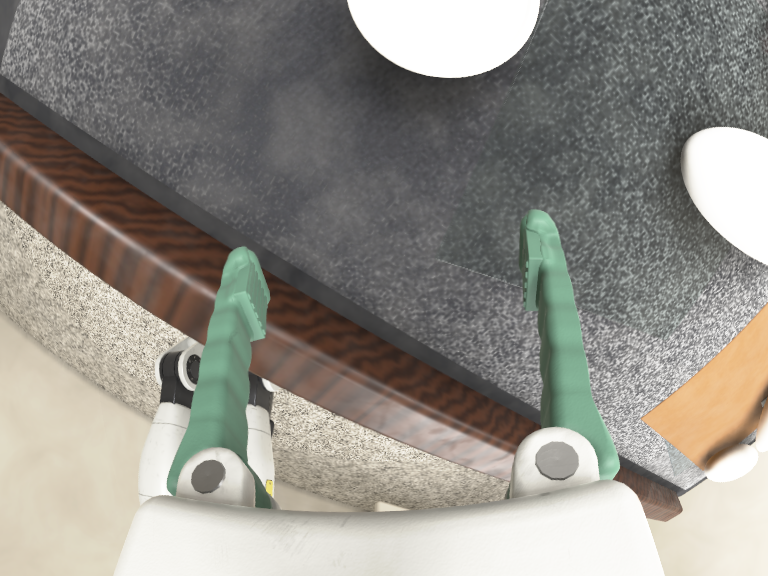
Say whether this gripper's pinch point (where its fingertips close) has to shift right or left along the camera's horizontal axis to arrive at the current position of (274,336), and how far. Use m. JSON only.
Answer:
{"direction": "left", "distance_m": 0.082}

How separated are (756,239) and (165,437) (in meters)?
0.90

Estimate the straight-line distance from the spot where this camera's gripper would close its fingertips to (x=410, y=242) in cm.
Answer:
11.0

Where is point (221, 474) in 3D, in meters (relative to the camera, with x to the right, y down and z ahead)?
(-0.037, 0.042, 0.071)

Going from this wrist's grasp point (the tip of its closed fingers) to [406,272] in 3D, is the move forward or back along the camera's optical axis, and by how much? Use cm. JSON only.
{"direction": "forward", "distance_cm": 12.1}

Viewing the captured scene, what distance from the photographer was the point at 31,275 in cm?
121.7

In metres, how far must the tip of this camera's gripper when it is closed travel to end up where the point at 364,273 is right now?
0.12

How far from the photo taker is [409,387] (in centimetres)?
31.2

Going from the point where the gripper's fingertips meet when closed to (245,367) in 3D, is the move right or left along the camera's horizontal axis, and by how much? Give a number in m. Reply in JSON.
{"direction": "left", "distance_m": 0.054}

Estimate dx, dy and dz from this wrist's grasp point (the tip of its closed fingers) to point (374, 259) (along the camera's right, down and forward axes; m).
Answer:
(-0.009, -0.007, 0.115)

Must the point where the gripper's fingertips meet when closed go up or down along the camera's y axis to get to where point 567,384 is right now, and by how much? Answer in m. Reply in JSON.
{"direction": "down", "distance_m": 0.040}

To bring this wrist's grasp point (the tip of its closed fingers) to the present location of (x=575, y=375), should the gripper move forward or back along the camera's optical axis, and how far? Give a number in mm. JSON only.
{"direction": "back", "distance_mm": 92}

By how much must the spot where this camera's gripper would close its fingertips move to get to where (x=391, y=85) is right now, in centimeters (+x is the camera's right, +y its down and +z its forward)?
(0.3, -11.7, 4.3)

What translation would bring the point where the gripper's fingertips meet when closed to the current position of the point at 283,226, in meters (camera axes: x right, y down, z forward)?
(-0.079, -0.032, 0.100)

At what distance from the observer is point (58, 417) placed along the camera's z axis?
1324mm

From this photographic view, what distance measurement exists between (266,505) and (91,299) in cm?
173.7

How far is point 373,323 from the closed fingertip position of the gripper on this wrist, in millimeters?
161

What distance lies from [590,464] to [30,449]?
7.190ft

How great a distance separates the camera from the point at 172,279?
0.778ft

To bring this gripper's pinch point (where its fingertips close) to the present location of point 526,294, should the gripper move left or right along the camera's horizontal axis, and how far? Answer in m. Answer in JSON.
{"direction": "right", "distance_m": 0.055}
